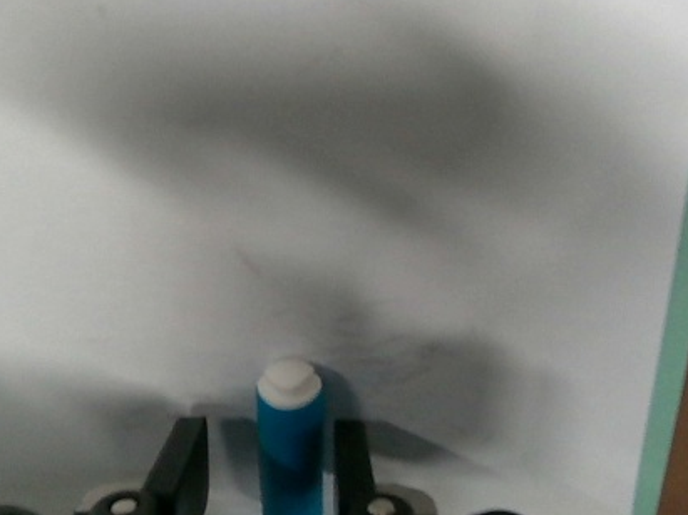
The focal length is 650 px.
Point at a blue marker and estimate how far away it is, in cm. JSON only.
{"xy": [292, 492], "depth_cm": 15.5}
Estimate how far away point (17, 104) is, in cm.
14.3
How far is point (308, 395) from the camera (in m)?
0.15
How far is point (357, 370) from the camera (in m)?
0.16
